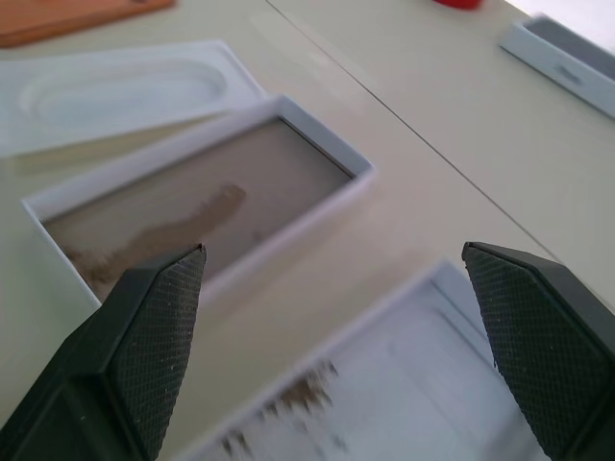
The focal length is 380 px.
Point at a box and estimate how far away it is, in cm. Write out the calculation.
Pixel: (207, 206)
Opposite edges: (57, 274), (353, 149)
Span in the image = sqrt((353 - 57)^2 + (274 - 149)^2) = 321 px
Physical span: about 19.6 cm
Depth = focal length * physical span / span in the image = 380 * 19.6 / 321 = 23.2 cm
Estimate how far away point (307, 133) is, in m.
0.28
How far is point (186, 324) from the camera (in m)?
0.09
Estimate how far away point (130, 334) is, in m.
0.06
